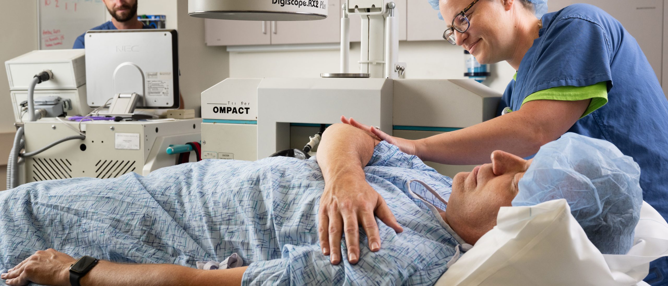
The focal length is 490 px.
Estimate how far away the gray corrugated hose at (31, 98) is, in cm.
209.6
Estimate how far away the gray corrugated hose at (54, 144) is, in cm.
192.8
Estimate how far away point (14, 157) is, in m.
1.948
